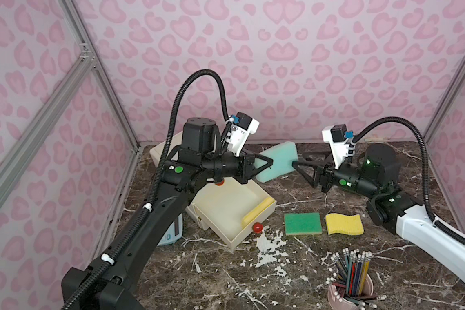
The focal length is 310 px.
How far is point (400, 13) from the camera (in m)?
0.900
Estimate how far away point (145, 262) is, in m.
0.479
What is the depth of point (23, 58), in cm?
72.4
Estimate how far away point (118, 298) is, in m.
0.403
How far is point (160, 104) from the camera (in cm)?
114.2
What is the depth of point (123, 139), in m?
1.204
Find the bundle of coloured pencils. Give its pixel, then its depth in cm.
(348, 270), 77.7 cm
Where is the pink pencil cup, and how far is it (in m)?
(340, 307), 0.825 m
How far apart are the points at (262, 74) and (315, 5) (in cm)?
27.0
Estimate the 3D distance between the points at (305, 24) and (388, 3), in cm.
24.1
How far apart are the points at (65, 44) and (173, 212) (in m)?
0.688
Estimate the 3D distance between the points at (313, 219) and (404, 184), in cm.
37.9
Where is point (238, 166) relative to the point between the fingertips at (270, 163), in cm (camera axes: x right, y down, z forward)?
-7.2, 0.8, -7.3
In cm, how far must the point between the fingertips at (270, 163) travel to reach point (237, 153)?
10.8
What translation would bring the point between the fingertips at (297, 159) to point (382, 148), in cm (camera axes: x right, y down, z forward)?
15.9, -1.8, -12.7
